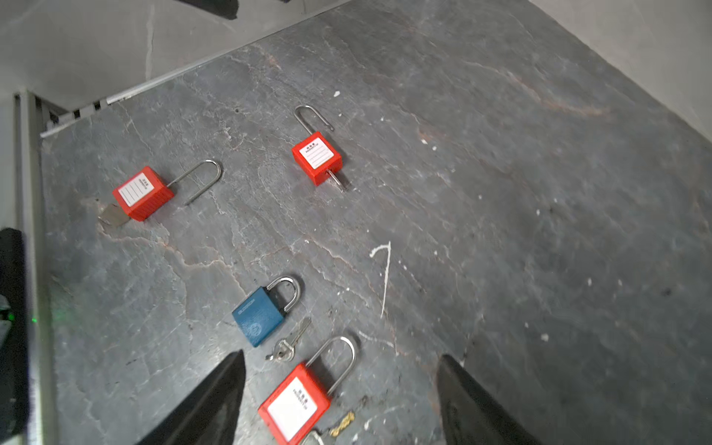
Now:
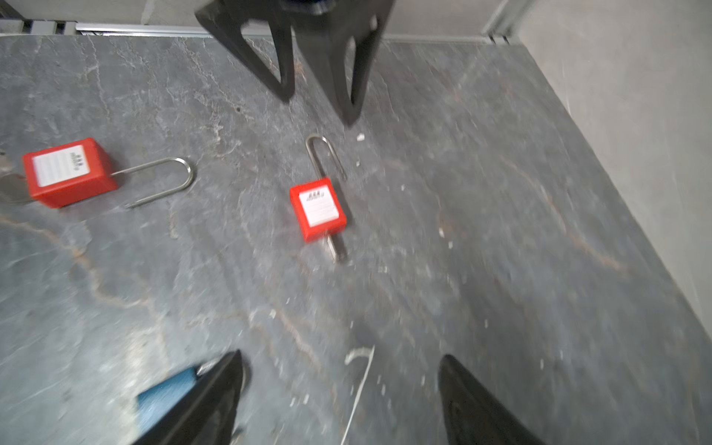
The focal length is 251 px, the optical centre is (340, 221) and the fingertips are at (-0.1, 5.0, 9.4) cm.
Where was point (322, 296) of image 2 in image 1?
[339, 218]
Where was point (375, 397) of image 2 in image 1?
[400, 273]
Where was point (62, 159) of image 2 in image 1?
[135, 185]
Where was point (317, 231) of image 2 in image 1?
[321, 171]
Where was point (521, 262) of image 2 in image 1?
[502, 140]
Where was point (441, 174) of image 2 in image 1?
[412, 96]
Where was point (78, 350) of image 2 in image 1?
[187, 300]
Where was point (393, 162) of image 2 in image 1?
[369, 102]
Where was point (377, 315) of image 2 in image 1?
[386, 217]
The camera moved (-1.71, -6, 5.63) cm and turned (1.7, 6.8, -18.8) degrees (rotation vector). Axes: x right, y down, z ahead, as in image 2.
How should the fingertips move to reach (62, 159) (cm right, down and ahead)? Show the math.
In image 1: (135, 185)
Lens distortion: small
Corrected for the turn = (135, 185) rotated by (-1.7, -6.8, 18.8) degrees = (107, 113)
Disparity in y = 113 - 159 = -46 px
Pixels from centre = 113 - 221 = -108 px
Depth = (focal length · move down - pixels from centre · move ahead) / disparity = (251 · (-6) - (-108) · 5.63) / (-46) = (-1506 - (-608.04)) / (-46) = -897.96 / (-46) = 19.5 cm
Right of the camera ≈ -21.6 cm
Down from the camera ≈ -4.6 cm
Offset = (right, down, depth) - fingertips = (-21.6, -4.6, 19.5) - (-0.1, 5.0, 9.4) = (-21.5, -9.6, 10.1) cm
Between the fingers? no
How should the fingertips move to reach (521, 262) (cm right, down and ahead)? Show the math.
In image 1: (502, 140)
Lens distortion: small, but non-square pixels can throw off triangulation
Depth ≈ 26.1 cm
Right of the camera ≈ 18.9 cm
Down from the camera ≈ 4.0 cm
Offset = (right, down, depth) - fingertips = (18.9, 4.0, 26.1) - (-0.1, 5.0, 9.4) = (19.0, -1.0, 16.7) cm
Between the fingers? no
